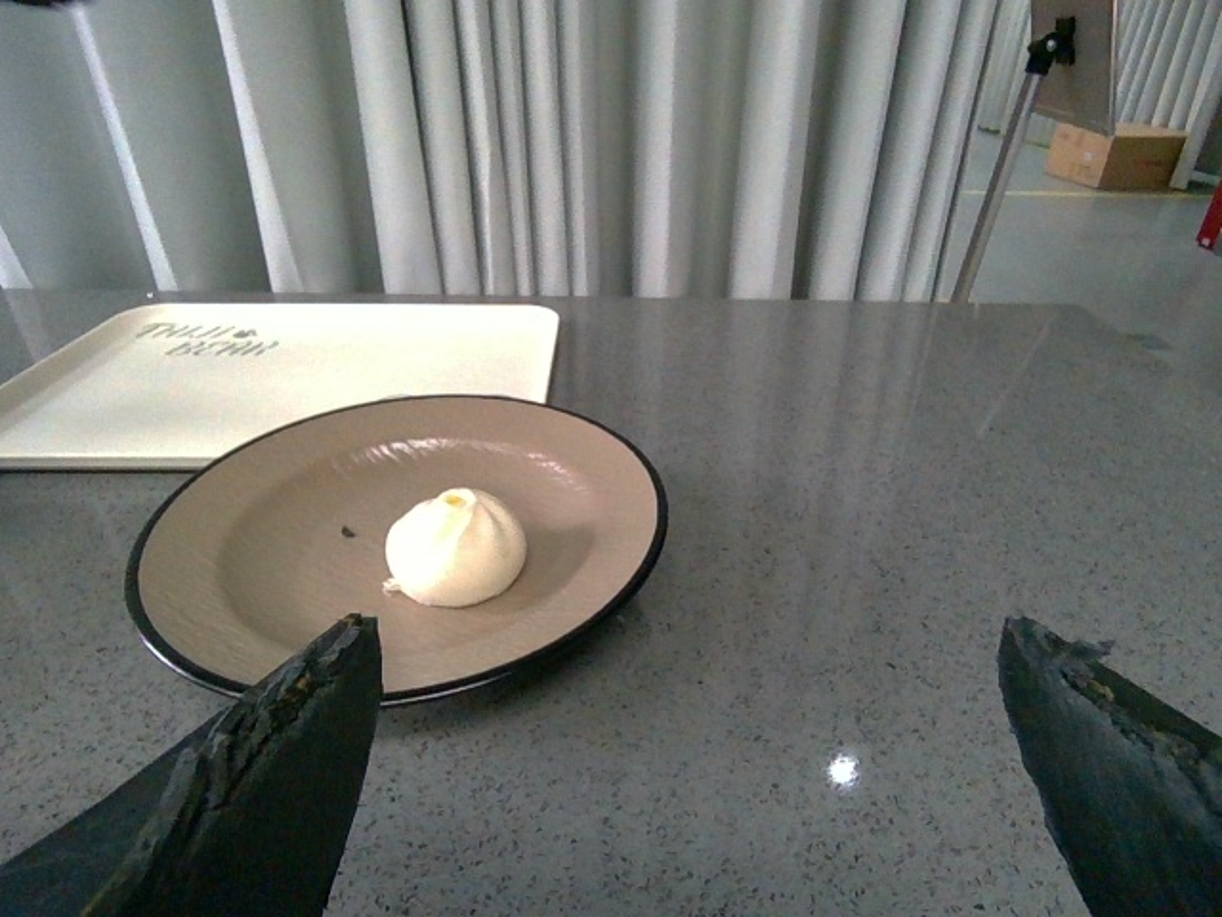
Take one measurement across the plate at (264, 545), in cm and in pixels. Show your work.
True size ≈ 21.1 cm
Edges: (129, 599), (664, 502)
Size in the image = √((664 - 129)² + (599 - 502)²) = 544 px
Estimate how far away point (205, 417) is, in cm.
50.7
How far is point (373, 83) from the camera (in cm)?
64.1
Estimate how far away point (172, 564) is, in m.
0.300
